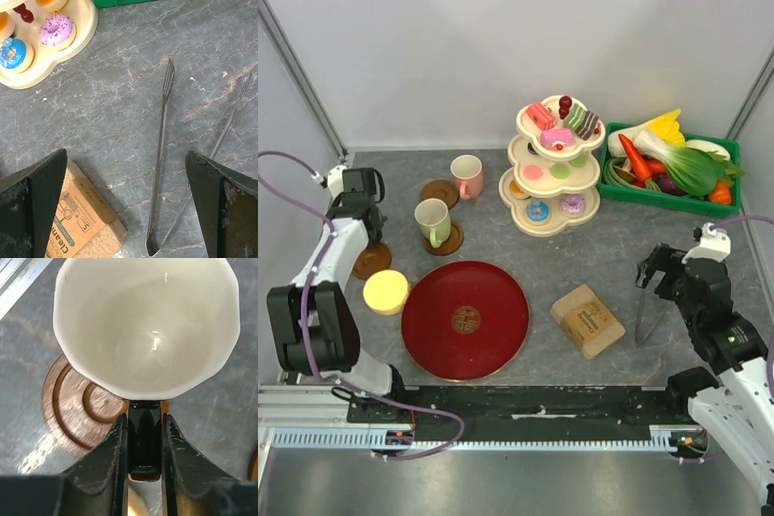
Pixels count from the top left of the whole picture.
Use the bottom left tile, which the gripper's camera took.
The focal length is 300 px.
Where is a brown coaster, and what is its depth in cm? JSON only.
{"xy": [74, 409], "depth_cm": 26.1}
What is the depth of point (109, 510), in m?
0.06
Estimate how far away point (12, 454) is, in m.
0.27
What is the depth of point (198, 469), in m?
0.08
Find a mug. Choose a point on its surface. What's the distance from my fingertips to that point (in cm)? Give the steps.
Where the fingertips would meet: pixel (147, 425), depth: about 14.9 cm
Mug: pixel (147, 307), depth: about 14.0 cm
Forward = object depth - fingertip depth = 14.0 - 14.9 = -0.9 cm
Right of the fingertips: about 0.0 cm
Down from the fingertips: about -5.6 cm
Distance = sqrt(forward^2 + right^2 + down^2) = sqrt((-0.9)^2 + 0.0^2 + (-5.6)^2) = 5.7 cm
